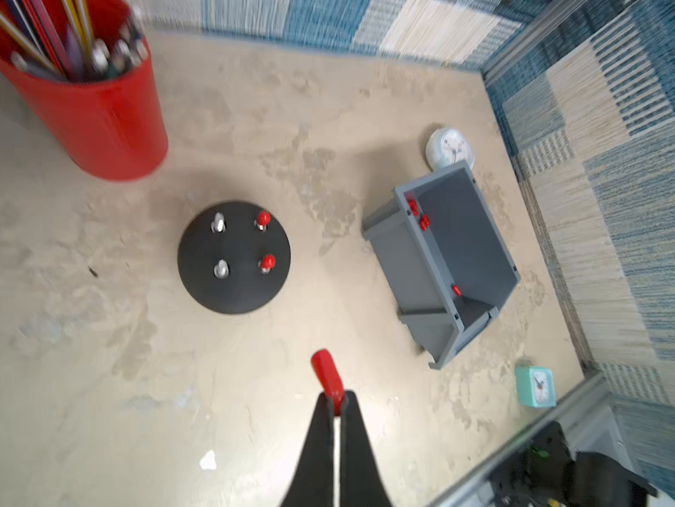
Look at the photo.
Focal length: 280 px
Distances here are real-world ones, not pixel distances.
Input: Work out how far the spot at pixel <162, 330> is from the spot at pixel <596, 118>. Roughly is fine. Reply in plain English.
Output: I'd say 84 centimeters.
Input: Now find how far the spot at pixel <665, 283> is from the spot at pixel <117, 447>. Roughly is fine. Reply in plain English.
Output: Around 88 centimeters, point to point.
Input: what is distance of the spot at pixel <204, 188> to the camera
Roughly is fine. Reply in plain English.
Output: Estimated at 38 centimeters.
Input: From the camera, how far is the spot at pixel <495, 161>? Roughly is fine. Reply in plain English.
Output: About 65 centimeters from the camera.
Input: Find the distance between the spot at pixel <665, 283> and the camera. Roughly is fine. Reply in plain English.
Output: I'd estimate 53 centimeters.
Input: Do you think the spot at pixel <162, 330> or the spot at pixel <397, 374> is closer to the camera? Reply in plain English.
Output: The nearer one is the spot at pixel <162, 330>.
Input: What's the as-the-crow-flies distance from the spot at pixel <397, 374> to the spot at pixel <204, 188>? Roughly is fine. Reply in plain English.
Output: approx 37 centimeters
